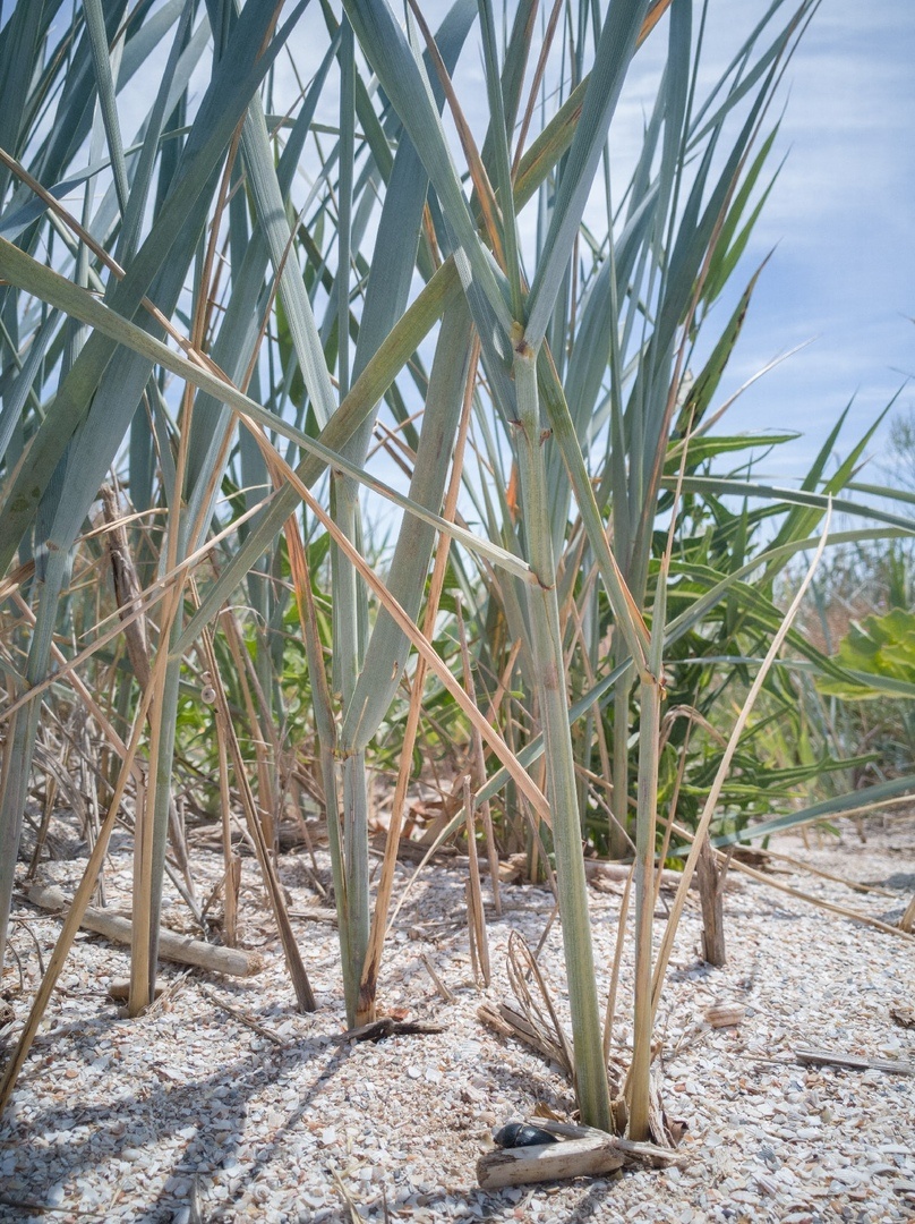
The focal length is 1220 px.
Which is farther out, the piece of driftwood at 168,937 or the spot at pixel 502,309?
The piece of driftwood at 168,937
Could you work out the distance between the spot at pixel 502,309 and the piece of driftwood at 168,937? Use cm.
36.5 cm
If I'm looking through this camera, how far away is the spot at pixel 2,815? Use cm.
46.6 cm
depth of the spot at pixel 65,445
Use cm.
45.9 cm
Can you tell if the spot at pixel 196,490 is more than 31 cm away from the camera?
Yep
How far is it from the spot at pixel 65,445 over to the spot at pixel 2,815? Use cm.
14.2 cm
